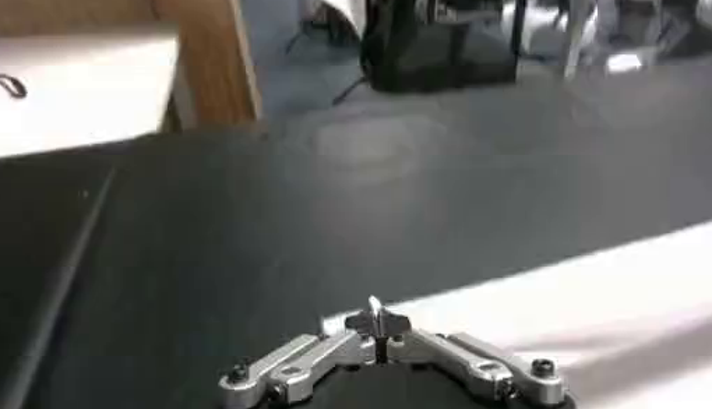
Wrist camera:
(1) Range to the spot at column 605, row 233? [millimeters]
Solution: 387mm
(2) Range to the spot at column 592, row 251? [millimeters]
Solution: 372mm
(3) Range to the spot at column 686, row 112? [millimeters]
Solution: 542mm
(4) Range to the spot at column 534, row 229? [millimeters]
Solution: 397mm
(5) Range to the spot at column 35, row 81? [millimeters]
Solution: 781mm
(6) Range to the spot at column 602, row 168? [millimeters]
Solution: 463mm
